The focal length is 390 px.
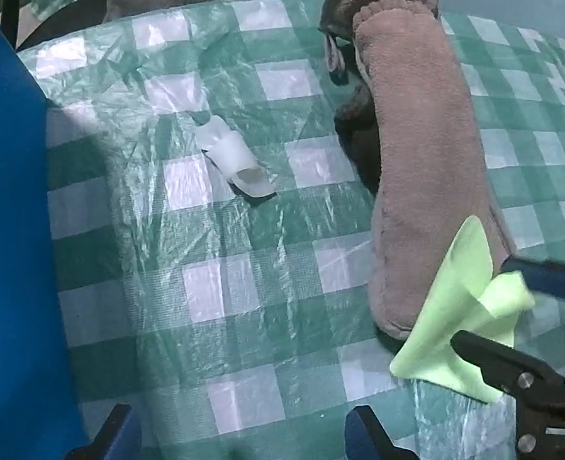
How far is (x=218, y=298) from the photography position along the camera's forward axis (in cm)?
19.0

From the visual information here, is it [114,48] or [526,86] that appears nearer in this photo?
[114,48]

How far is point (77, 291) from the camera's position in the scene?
0.180 meters

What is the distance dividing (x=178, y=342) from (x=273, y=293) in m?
0.054

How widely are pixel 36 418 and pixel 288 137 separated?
7.51 inches

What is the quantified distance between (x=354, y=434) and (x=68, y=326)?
15.4cm

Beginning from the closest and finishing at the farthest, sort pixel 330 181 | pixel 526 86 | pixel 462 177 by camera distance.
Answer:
pixel 462 177 < pixel 330 181 < pixel 526 86

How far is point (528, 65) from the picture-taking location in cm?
28.4

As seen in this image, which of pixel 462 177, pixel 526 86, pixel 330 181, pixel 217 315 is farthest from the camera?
pixel 526 86

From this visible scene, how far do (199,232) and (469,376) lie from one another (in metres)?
0.172

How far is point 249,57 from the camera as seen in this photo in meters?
0.231

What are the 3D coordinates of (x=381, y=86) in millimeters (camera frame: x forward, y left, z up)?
(167, -46, 68)

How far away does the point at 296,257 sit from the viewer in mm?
202

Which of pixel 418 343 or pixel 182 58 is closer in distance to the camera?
pixel 418 343

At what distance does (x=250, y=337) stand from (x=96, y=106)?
0.538ft

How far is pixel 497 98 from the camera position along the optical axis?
0.857 ft

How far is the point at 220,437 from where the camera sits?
17.2 centimetres

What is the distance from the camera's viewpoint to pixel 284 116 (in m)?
0.223

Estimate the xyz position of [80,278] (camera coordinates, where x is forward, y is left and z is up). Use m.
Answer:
(0.182, 0.106, -0.022)

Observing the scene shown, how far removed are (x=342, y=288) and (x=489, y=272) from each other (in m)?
0.080

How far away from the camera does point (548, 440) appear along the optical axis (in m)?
0.097

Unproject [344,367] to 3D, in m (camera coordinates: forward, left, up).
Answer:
(0.191, -0.034, -0.070)

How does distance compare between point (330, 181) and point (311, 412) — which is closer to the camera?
point (311, 412)
